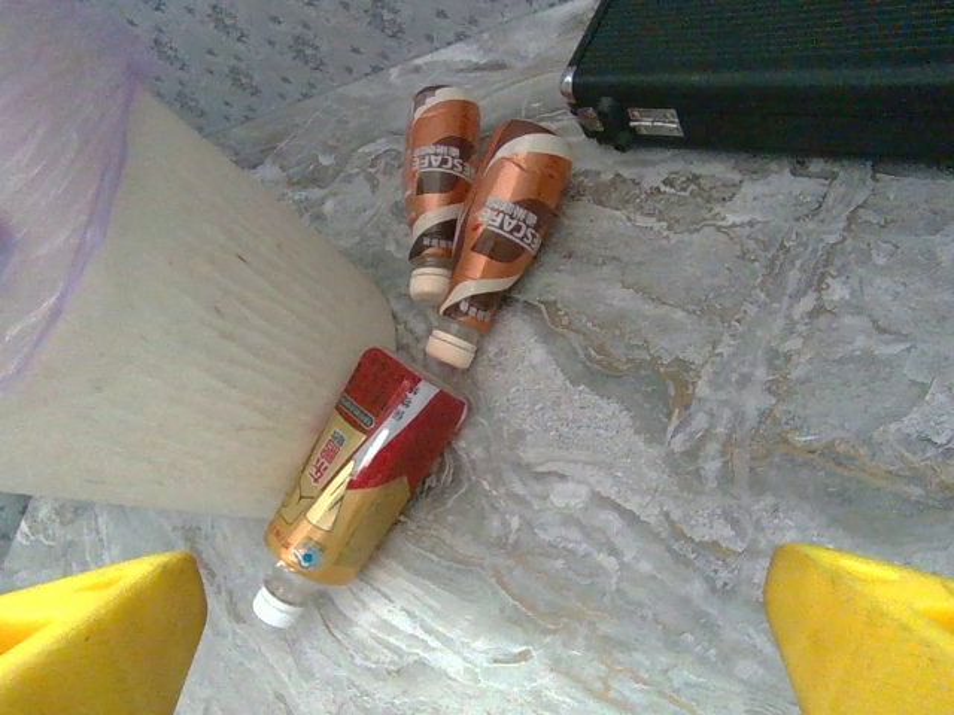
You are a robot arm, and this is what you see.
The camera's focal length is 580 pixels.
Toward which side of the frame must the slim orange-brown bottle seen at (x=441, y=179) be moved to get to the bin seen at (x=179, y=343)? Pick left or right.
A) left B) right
A
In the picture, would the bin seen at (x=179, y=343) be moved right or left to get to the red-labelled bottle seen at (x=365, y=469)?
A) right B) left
A
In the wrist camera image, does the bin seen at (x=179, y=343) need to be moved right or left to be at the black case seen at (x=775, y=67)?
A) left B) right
B
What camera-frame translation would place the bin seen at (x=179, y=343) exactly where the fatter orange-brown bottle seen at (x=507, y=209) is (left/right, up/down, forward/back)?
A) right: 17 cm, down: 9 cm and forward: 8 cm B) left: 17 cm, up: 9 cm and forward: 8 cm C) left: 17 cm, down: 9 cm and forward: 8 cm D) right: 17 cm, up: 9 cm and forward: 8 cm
D
